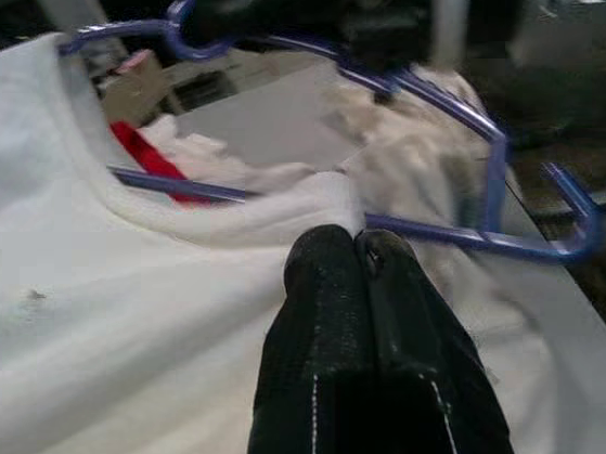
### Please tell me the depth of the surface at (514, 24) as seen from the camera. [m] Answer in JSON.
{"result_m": 0.168}

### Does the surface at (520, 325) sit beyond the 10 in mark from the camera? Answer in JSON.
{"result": false}

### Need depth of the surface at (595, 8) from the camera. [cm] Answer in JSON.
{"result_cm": 15.9}

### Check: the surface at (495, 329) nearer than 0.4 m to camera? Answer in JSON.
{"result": true}

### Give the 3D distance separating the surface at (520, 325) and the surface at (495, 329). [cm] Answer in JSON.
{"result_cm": 1.0}

